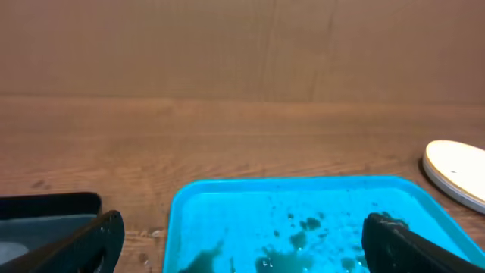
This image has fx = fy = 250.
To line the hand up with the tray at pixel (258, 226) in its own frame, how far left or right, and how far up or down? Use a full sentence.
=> The sideways and vertical offset from the gripper's axis to the tray at pixel (258, 226) is 0.9 inches right and 7.4 inches down.
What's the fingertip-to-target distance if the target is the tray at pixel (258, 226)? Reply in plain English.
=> Straight-line range from the fingertips to the tray at pixel (258, 226): 10.3 inches.
